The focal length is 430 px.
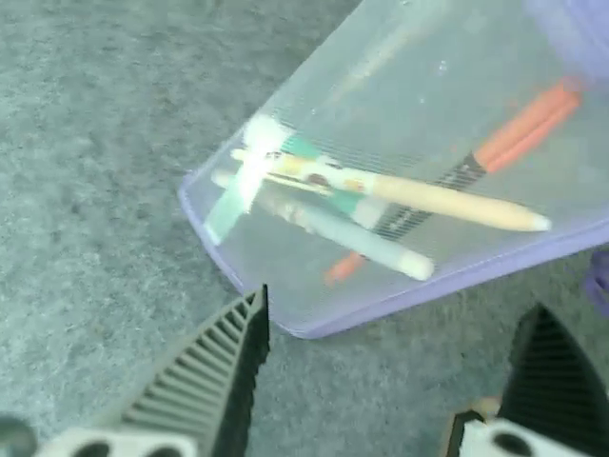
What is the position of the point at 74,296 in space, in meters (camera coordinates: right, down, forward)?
(-0.132, 0.038, 0.250)

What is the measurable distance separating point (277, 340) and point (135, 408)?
196mm

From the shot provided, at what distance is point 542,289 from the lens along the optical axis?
12.29 inches

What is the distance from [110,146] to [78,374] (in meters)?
0.14

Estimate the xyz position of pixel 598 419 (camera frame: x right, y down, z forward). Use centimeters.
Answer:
(5.4, 3.4, 7.8)

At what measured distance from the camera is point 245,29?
0.964 ft

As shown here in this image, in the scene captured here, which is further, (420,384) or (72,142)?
(420,384)

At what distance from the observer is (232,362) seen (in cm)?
9.4

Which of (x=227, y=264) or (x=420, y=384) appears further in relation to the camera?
(x=420, y=384)

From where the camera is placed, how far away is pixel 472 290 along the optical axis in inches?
11.85

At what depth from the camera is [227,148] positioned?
27.8 cm

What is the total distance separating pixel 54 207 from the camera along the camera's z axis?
25.4 centimetres

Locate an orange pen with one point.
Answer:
(523, 119)

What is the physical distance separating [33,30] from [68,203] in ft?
0.37

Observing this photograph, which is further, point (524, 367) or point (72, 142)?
point (72, 142)

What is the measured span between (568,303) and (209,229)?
262mm

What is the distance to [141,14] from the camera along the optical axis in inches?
11.05

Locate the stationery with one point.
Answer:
(429, 195)

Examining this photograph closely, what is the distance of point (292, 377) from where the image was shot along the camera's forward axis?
0.27m
